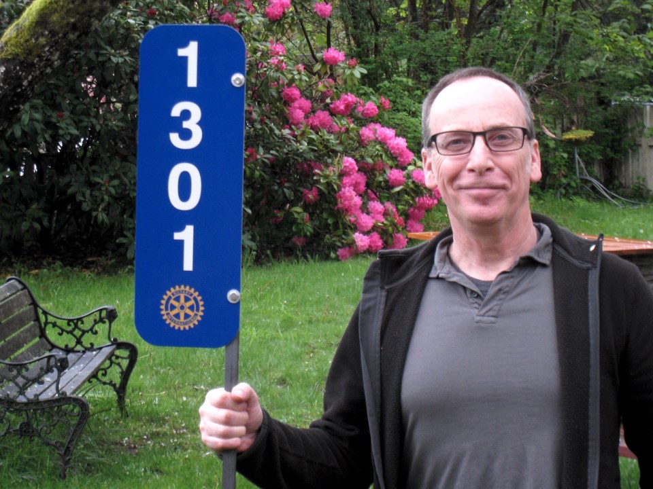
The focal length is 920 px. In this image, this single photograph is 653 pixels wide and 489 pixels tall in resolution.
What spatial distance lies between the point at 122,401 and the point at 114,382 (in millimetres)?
502

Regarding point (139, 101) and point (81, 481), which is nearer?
point (139, 101)

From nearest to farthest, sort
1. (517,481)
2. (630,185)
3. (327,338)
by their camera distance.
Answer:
(517,481) → (327,338) → (630,185)

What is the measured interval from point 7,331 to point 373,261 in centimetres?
350

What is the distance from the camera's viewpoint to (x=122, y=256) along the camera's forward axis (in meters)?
9.54

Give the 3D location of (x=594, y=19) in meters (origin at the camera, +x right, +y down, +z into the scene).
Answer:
(4.45, -3.75, 15.24)

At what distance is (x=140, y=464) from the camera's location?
14.7 ft

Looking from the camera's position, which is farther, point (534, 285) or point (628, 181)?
point (628, 181)

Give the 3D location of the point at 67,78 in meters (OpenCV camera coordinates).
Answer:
(-2.49, -1.60, 8.81)

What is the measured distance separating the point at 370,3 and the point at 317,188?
6046 mm

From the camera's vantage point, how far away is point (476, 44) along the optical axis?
1552cm

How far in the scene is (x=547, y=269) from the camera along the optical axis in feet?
6.79

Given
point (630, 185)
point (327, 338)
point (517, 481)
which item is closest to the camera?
point (517, 481)

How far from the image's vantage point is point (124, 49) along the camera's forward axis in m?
9.05

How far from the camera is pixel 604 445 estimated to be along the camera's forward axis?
75.6 inches

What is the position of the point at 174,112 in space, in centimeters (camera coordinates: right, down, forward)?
(-33, -29, 200)

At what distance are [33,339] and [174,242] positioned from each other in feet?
13.1

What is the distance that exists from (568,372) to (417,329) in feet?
1.16

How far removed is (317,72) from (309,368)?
543 centimetres

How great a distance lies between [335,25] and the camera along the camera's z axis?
1550 centimetres

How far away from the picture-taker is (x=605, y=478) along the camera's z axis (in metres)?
1.91

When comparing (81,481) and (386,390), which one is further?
(81,481)

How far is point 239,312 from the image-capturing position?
2.02 m
